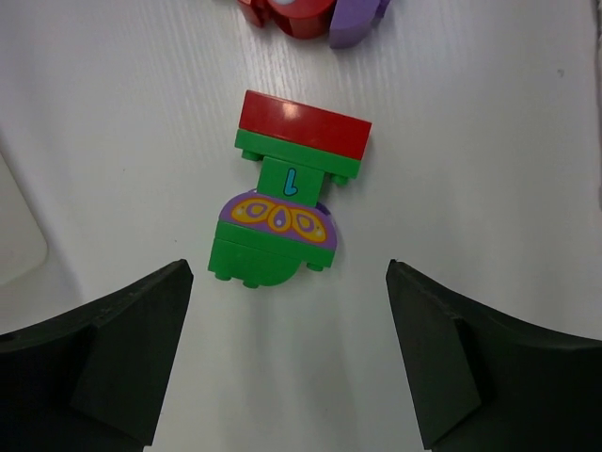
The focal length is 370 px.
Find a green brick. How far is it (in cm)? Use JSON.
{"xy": [293, 183], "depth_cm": 18.6}
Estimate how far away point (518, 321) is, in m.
0.09
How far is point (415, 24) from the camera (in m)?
0.20
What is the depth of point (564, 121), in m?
0.20
